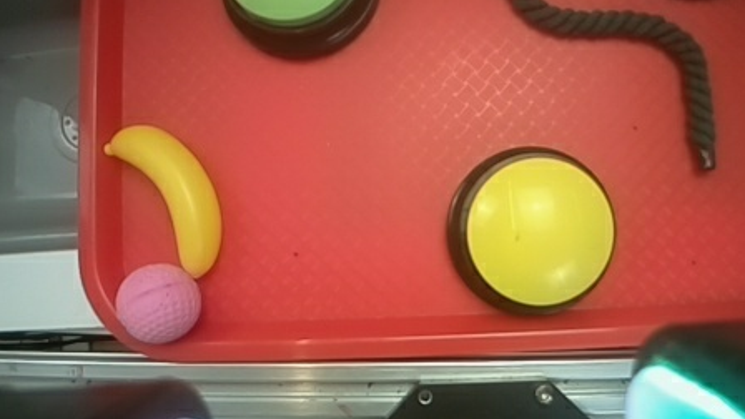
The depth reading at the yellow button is 26.2 centimeters.
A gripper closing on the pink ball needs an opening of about 4.2 centimeters.
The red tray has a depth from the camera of 29.4 centimeters.
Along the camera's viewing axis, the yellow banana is 28.4 centimeters out.
